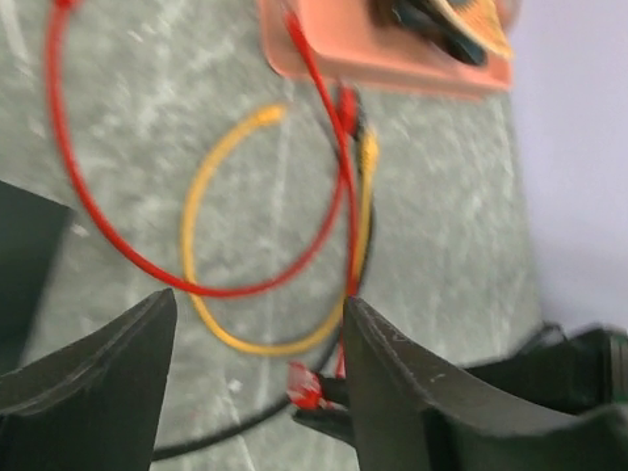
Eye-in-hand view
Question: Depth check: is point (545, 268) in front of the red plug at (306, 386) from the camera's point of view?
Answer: No.

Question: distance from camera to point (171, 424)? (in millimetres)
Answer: 298

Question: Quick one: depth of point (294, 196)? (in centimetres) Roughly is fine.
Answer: 39

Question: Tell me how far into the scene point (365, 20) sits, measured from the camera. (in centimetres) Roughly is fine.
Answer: 44

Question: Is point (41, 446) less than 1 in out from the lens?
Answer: No.

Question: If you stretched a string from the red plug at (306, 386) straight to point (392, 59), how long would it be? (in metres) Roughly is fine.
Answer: 0.34

